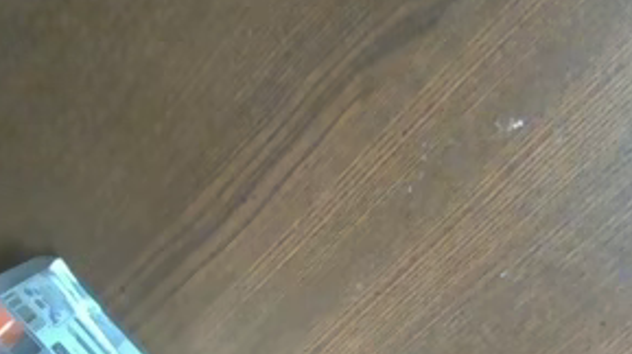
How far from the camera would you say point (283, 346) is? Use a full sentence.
Seen from the camera, point (283, 346) lies at a depth of 37.4 cm.
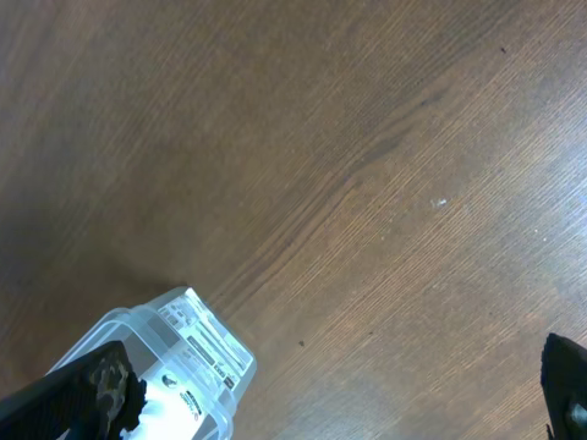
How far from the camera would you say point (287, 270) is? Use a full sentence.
Seen from the camera, point (287, 270) lies at a depth of 36.6 cm.
